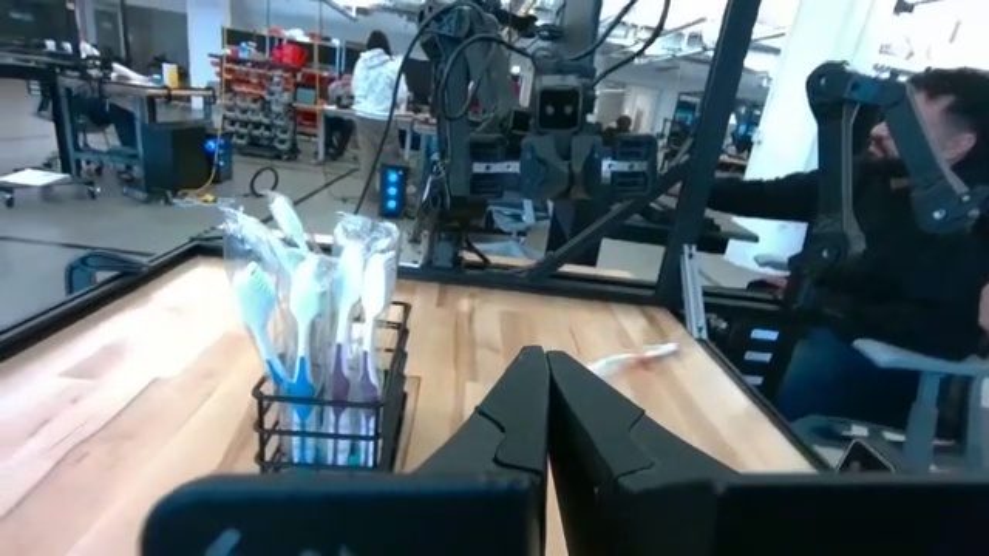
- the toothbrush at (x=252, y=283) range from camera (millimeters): 232
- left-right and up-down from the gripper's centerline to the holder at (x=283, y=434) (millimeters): 134 to the left and 125 down
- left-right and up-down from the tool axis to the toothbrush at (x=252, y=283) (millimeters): 125 to the left and 24 down
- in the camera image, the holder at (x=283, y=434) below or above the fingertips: below
